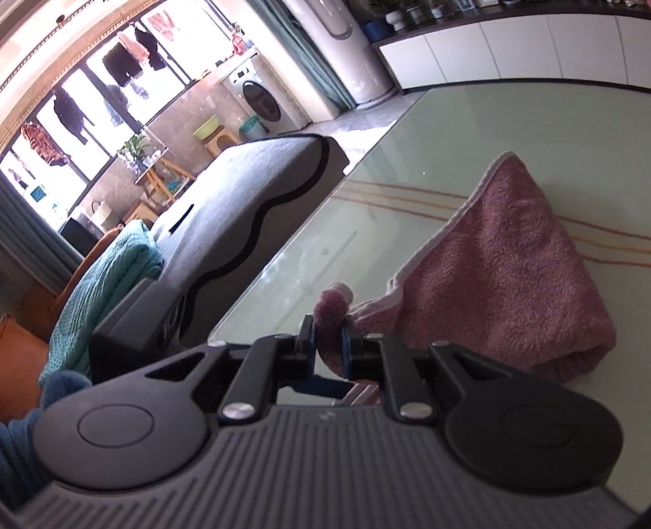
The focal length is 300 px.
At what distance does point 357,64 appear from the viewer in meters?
1.87

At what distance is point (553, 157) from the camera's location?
0.29m

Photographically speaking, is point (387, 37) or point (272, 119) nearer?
point (387, 37)

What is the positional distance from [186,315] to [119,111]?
306.2 cm

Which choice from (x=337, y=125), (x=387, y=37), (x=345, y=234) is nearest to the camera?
(x=345, y=234)

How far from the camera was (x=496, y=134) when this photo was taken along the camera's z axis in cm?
37.2

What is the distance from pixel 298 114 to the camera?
8.286 feet

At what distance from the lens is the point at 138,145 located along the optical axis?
8.060 ft

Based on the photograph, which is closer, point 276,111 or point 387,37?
point 387,37

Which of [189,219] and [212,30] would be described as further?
[212,30]

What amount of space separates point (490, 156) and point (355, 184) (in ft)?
0.73

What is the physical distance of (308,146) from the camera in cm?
91.3

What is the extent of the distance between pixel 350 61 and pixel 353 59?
2.7cm

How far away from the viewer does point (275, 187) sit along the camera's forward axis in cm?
87.3

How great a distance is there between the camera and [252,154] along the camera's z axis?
1145 mm

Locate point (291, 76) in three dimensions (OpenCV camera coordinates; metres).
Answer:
(-0.320, -1.436, 2.152)

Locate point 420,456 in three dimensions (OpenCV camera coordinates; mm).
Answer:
(16, 37, 45)

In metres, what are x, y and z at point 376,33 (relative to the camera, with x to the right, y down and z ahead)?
(0.320, -1.558, 1.719)

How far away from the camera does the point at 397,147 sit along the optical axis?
1.630ft

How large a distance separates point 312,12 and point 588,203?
2145 millimetres

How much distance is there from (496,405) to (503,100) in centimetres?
53.3

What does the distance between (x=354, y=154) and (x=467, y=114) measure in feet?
4.35

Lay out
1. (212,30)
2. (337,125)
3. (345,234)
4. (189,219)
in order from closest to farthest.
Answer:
(345,234)
(189,219)
(337,125)
(212,30)
